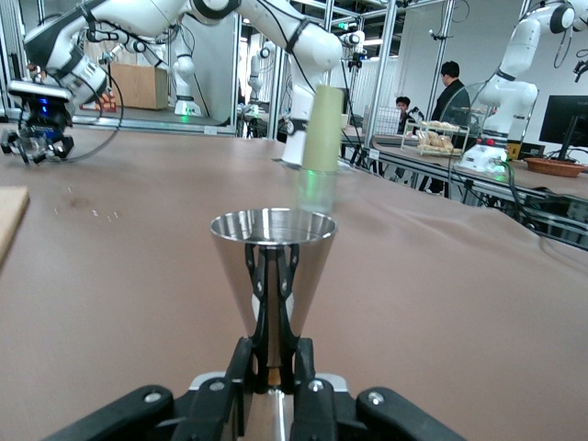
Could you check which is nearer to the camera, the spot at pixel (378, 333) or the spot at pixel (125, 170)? The spot at pixel (378, 333)
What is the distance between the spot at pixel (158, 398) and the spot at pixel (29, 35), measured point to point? 91.3 centimeters
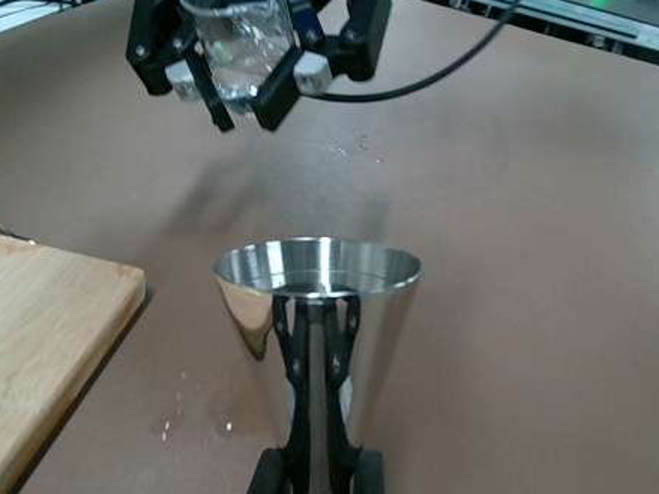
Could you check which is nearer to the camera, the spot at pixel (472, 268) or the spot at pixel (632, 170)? The spot at pixel (472, 268)
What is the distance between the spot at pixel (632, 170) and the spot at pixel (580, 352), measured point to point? 36.2 centimeters
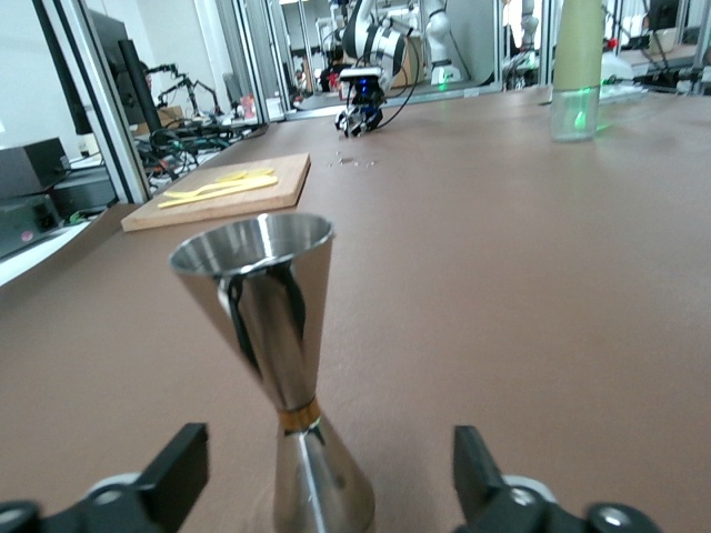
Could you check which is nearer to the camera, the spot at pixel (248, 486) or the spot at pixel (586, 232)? The spot at pixel (248, 486)
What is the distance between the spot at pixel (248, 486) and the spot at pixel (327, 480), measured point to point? 5.0 centimeters
